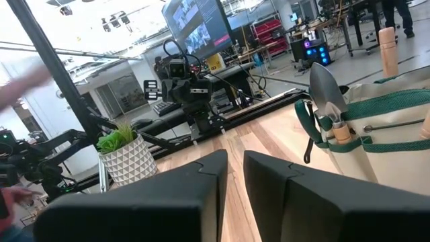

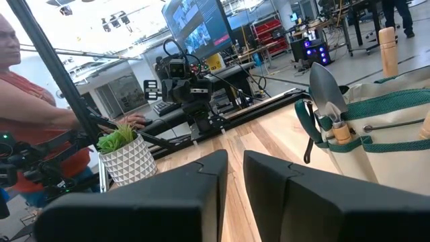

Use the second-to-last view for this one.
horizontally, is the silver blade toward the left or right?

Right

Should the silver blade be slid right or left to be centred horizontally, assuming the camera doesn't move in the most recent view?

Left

